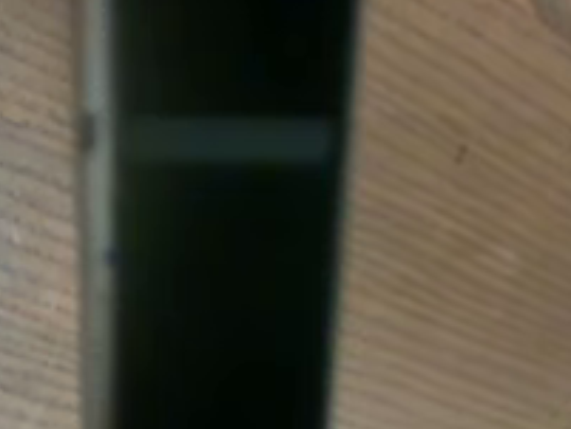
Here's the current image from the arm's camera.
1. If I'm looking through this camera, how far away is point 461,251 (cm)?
24.0 cm.
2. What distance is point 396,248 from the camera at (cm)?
22.8 cm.
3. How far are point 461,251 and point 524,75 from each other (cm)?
4.6 cm.
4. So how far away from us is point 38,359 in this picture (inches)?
7.5 in.
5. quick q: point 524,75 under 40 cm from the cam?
Yes.
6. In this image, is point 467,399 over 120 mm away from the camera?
Yes.
